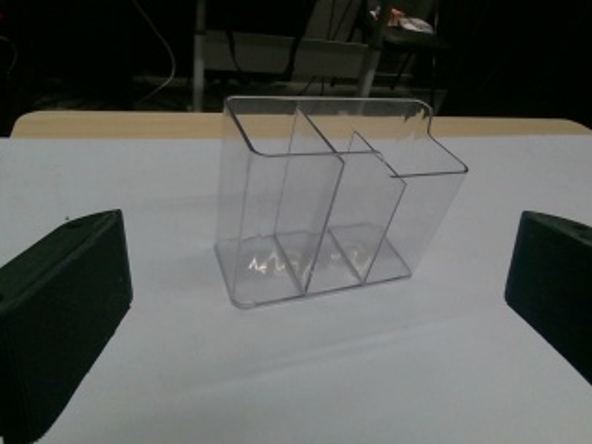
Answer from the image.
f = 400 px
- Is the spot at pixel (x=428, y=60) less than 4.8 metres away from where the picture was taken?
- Yes
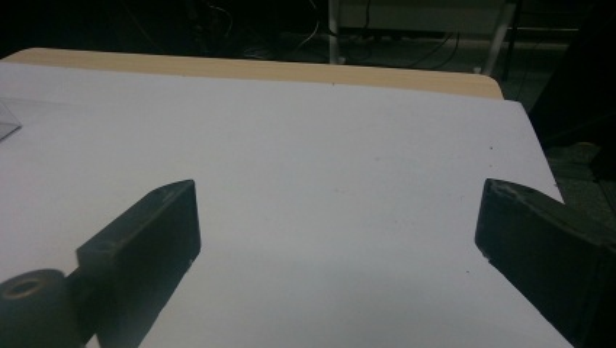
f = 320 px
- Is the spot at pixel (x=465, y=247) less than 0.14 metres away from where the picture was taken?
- No
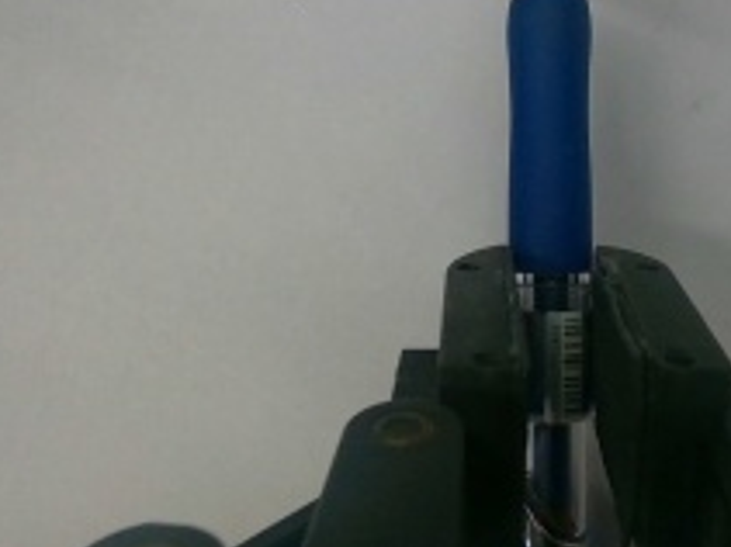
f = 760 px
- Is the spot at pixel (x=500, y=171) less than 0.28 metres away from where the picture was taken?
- Yes
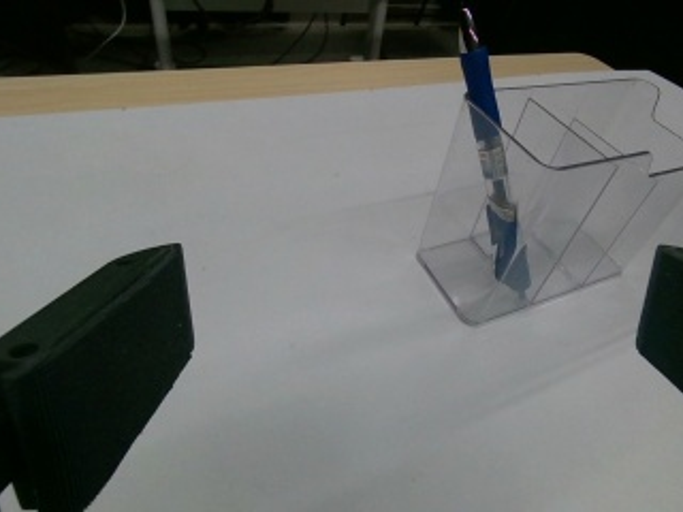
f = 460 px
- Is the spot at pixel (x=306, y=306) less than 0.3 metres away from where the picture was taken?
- Yes
